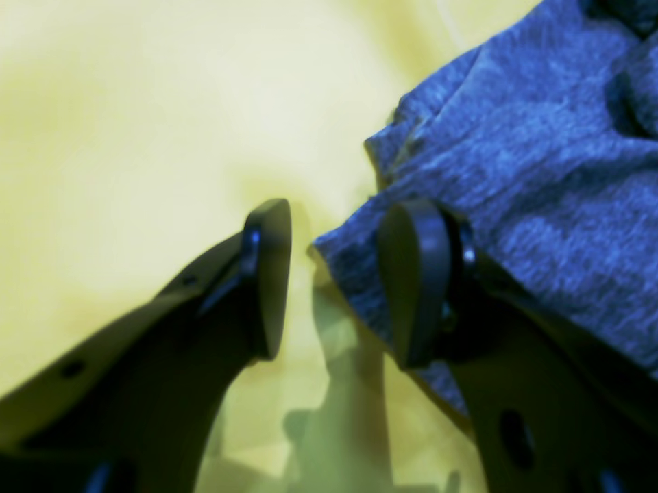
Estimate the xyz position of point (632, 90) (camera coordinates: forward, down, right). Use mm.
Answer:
(143, -64, 124)

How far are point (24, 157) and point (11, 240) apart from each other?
0.024m

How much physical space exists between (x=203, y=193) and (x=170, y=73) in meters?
0.040

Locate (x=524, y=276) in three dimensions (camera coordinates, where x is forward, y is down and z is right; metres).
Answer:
(0.117, 0.010, 0.064)

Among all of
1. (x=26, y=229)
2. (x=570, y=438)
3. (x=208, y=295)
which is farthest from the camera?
(x=26, y=229)

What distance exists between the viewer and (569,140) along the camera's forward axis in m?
0.119

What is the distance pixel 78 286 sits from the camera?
0.116 metres

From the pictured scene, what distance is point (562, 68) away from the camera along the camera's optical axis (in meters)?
0.154

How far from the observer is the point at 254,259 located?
85 millimetres

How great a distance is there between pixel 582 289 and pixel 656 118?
0.083 m

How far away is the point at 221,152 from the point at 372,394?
4.12 inches

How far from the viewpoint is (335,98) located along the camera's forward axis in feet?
0.461

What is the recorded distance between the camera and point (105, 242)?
0.118 meters

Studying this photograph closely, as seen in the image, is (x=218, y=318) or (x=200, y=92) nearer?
(x=218, y=318)

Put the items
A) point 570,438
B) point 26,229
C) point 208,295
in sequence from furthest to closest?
1. point 26,229
2. point 208,295
3. point 570,438

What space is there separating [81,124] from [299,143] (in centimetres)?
6.7

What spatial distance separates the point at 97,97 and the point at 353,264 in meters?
0.094

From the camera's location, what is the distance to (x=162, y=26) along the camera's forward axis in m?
0.124

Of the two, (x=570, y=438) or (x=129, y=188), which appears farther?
(x=129, y=188)

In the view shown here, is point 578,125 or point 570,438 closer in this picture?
point 570,438

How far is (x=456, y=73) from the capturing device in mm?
138

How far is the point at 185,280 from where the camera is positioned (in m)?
0.084

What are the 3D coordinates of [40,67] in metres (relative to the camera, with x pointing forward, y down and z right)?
(0.115, -0.052, -0.084)
